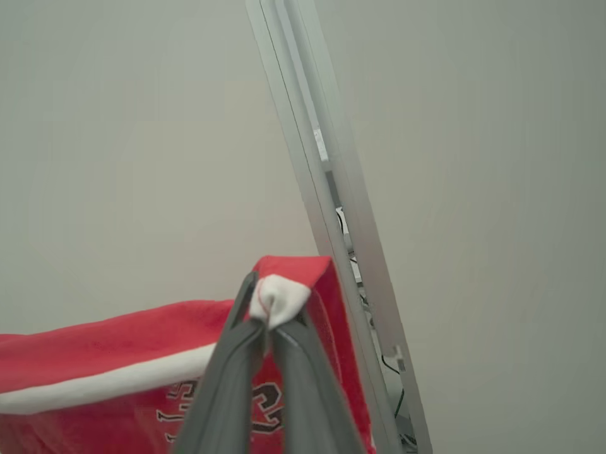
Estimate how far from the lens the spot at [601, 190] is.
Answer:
Maybe 360 millimetres.
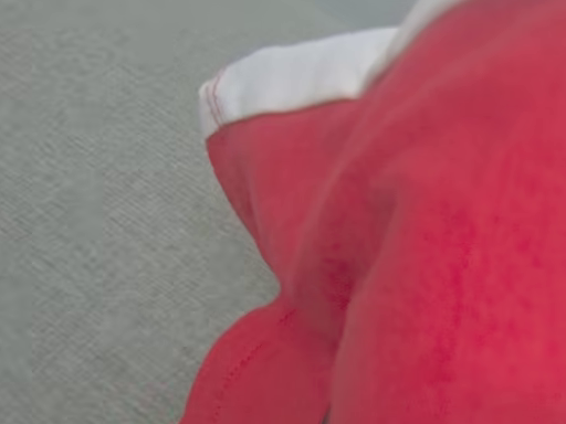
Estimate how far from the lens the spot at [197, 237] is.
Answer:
Maybe 282 millimetres.
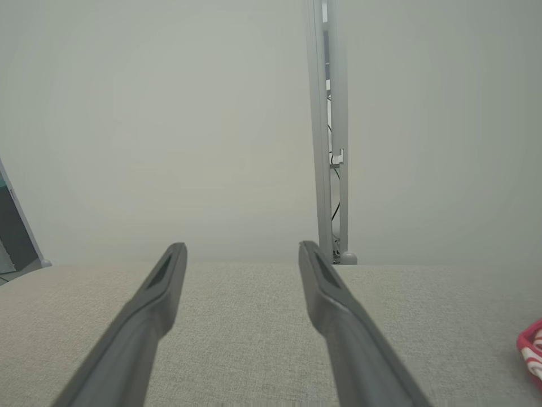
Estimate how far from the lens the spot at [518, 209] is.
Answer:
Maybe 634 millimetres.
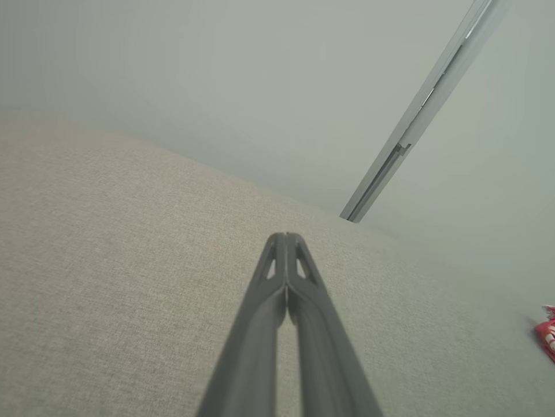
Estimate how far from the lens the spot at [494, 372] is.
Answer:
Maybe 294 millimetres.
